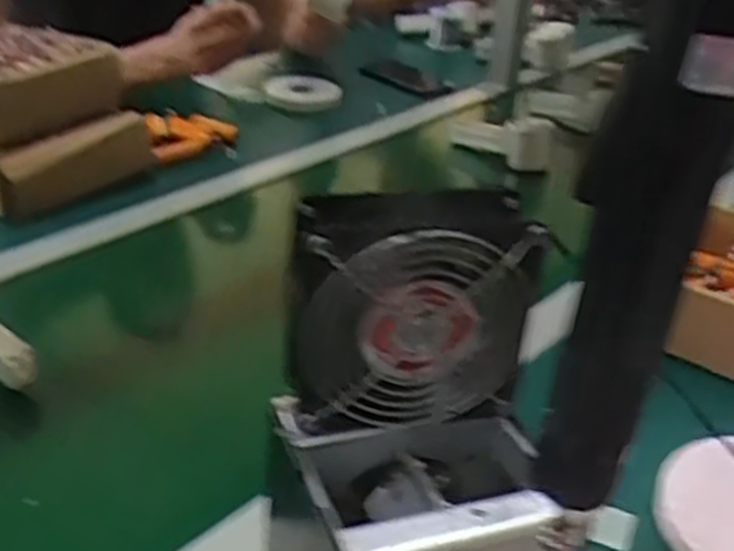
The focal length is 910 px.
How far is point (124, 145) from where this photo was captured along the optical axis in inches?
43.00

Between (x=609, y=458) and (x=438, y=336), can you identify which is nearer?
(x=609, y=458)

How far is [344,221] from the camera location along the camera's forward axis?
0.44m

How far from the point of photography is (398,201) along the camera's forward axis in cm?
43.9

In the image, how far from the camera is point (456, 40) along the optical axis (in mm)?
1862

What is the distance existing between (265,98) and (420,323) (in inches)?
41.96

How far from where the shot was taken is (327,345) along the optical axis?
0.44m

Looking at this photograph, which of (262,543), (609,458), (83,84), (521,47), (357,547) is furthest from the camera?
(521,47)

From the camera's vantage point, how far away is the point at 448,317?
1.473ft

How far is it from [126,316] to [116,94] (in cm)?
53.4

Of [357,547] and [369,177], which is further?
[369,177]

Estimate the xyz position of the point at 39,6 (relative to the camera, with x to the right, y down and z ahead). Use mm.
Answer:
(-543, -446, 1477)

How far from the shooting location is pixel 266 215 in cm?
133.7

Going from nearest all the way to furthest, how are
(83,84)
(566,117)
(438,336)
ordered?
(438,336) < (83,84) < (566,117)

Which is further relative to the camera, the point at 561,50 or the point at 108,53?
the point at 561,50

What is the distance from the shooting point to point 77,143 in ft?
3.46

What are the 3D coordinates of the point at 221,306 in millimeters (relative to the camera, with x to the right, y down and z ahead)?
(-252, 53, 1554)

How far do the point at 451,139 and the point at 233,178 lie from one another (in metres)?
0.31

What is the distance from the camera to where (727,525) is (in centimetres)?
62.0

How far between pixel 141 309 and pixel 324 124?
17.48 inches

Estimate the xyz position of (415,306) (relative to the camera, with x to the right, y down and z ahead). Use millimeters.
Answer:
(23, 15, 441)

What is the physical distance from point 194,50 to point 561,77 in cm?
84.4

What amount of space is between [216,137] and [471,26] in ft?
2.69
